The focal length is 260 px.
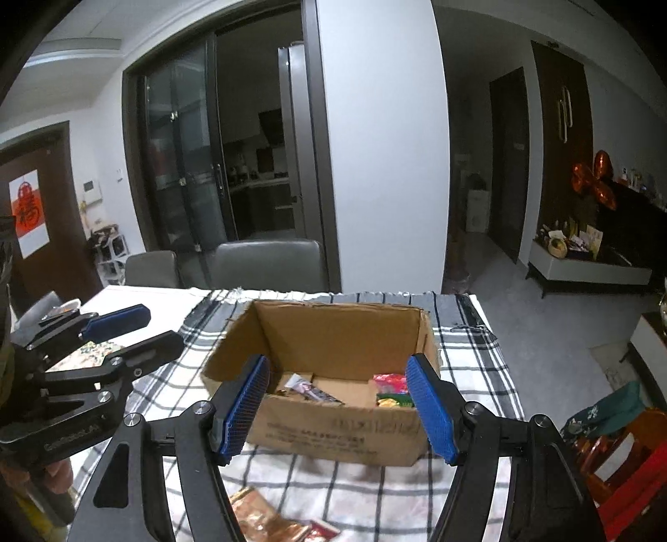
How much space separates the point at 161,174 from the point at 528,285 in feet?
10.427

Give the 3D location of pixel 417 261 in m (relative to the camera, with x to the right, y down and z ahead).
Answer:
(0.449, -0.145, 1.383)

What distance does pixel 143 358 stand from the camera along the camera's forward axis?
0.352ft

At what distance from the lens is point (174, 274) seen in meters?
0.761

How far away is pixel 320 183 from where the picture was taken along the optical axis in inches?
49.49

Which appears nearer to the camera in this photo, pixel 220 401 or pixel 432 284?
pixel 220 401

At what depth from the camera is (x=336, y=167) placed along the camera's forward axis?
119.7 centimetres

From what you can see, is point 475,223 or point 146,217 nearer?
point 146,217

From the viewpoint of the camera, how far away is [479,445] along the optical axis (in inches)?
2.21

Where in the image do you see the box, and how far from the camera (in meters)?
(334,334), 0.344 meters

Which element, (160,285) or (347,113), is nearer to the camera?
(160,285)

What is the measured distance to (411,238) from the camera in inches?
52.04

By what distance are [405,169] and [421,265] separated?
1.766 ft

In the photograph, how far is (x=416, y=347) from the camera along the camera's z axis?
13.06 inches

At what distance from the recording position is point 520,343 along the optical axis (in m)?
1.320

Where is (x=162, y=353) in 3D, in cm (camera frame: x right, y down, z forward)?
(-10.2, 3.9, 12.1)

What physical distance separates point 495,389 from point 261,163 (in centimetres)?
395.8

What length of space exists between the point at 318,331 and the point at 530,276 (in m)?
2.460
